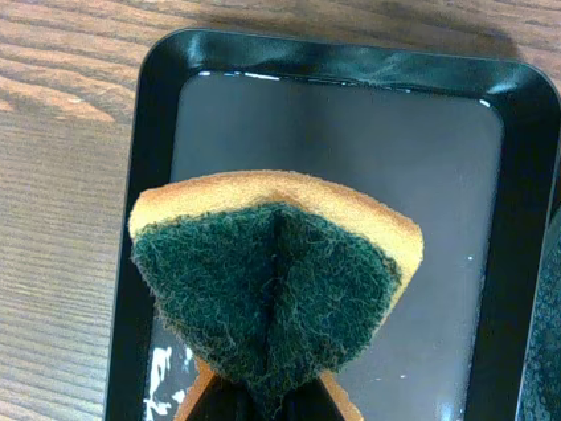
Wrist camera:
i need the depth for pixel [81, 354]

240 mm.

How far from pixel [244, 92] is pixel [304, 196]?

168 mm.

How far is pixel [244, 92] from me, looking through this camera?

230 mm.

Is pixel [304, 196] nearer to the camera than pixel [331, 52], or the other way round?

Pixel [304, 196].

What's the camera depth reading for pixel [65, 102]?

237 mm.

